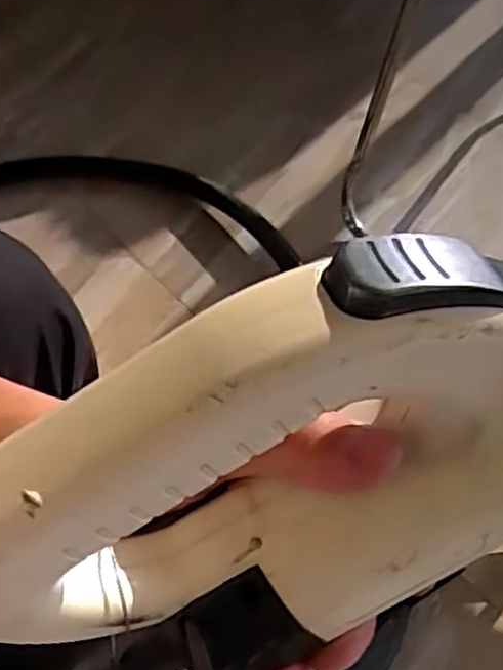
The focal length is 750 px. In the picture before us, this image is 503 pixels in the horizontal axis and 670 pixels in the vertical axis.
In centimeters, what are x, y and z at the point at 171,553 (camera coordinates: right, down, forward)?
(-2.3, 6.4, 21.0)

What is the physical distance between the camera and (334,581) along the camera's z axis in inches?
7.82

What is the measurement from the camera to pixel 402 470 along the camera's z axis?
7.55 inches

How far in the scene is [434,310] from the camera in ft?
0.526

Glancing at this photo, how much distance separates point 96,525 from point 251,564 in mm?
56

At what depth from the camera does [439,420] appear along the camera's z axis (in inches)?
7.69

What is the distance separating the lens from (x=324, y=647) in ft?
0.715

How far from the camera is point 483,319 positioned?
6.49 inches

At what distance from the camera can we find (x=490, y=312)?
16.6cm

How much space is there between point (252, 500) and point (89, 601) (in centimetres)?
5.3

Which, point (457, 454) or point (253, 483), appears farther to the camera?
point (253, 483)

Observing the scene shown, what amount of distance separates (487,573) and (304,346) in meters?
0.720

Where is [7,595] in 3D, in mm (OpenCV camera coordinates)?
(-58, 62, 172)

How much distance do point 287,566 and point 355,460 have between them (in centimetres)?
3.7

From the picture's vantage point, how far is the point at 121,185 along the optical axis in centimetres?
136.1

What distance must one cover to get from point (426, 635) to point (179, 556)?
611 millimetres

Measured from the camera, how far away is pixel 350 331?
15.6cm

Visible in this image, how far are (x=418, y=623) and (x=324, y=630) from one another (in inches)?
23.11

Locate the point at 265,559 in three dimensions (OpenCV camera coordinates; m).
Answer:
(0.004, 0.063, 0.201)
